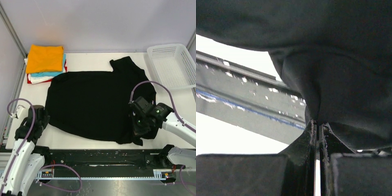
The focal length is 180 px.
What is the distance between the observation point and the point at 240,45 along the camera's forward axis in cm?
25.1

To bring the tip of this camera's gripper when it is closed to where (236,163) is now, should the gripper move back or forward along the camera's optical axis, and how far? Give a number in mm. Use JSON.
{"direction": "back", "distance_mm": 113}

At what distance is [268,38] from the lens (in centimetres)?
23.0

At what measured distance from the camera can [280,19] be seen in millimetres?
210

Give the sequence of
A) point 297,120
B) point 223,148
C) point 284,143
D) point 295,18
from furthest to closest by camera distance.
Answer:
point 223,148, point 284,143, point 297,120, point 295,18

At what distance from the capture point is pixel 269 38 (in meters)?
0.229

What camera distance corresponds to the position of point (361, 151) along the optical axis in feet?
0.915

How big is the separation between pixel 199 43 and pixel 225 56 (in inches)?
1.62

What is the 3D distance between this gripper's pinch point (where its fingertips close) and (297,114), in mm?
148

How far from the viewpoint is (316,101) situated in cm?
23.1

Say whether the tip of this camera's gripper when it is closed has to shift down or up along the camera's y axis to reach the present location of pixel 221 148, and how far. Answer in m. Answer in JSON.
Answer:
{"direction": "down", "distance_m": 0.098}

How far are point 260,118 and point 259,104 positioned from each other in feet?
0.105

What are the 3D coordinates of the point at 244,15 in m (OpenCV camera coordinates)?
(-0.060, -0.101, 0.226)

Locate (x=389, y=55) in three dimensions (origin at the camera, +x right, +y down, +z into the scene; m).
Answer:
(0.111, -0.050, 0.193)

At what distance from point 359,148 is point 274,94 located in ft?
0.535

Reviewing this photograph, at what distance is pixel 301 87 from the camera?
234 mm

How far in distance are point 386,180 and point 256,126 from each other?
13.02 inches

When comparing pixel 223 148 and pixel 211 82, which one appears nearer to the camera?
pixel 211 82

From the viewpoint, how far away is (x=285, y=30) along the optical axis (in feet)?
0.705

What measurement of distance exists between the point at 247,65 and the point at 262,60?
0.097 feet

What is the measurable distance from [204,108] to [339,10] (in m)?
0.305

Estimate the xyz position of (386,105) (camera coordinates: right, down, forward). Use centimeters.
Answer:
(12.0, 1.0, 21.5)

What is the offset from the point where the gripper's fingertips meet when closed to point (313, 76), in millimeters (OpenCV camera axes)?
(5, -47, 79)

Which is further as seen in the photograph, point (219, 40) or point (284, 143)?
point (284, 143)

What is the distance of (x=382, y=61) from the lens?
0.655 ft

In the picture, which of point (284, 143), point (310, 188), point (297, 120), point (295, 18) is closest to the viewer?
point (310, 188)

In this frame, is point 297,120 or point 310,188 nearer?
point 310,188
